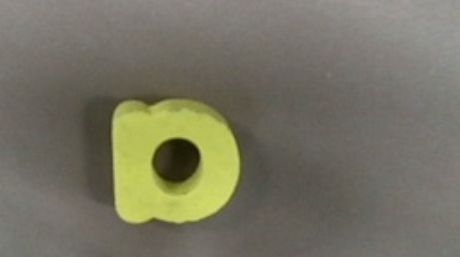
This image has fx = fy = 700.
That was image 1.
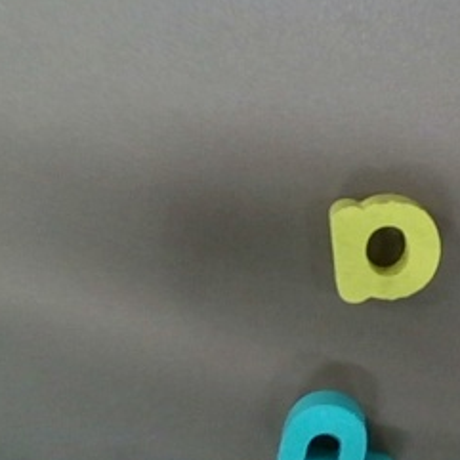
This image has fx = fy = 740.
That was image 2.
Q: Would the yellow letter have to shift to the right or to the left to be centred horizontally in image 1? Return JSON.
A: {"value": "right"}
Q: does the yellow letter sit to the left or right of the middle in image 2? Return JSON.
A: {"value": "right"}
